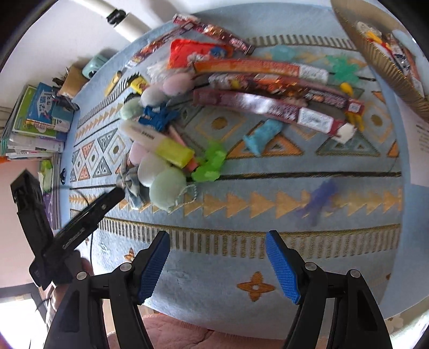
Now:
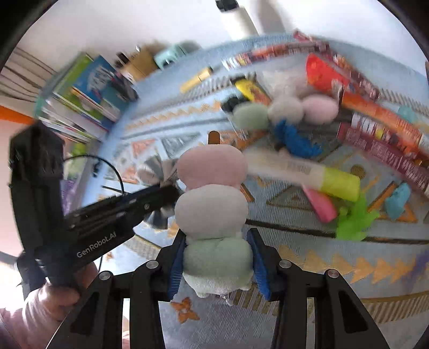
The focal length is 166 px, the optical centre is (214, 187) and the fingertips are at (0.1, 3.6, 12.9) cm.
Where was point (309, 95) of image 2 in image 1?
[171, 76]
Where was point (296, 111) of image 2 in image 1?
[157, 95]
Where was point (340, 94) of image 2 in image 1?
[193, 65]
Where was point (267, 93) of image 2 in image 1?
[149, 84]
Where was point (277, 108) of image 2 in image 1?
[143, 97]
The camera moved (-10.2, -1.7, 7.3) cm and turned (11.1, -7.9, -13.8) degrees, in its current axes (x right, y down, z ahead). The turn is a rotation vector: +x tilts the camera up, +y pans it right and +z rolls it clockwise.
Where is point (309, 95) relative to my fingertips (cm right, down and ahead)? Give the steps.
Match in image 1: (171, 76)
Lens distortion: too large to triangulate
Depth ~ 15.5 cm
Right of the camera ~ 11.5 cm
Down from the camera ~ -11.1 cm
Offset = (right, down, depth) - fingertips = (11.5, -11.1, 15.5) - (0.1, 3.6, 12.9) = (11.4, -14.7, 2.6) cm
Would the fingertips close on that exact spot? no
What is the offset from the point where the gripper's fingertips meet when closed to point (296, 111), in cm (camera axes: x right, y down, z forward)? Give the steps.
Match in image 1: (157, 95)
Lens distortion: too large to triangulate
Depth ~ 14.0 cm
Right of the camera ~ 8.2 cm
Down from the camera ~ -7.6 cm
Offset = (right, down, depth) - fingertips = (8.2, -7.6, 14.0) - (0.1, 3.6, 12.9) = (8.1, -11.2, 1.1) cm
Would the fingertips close on that exact spot? no
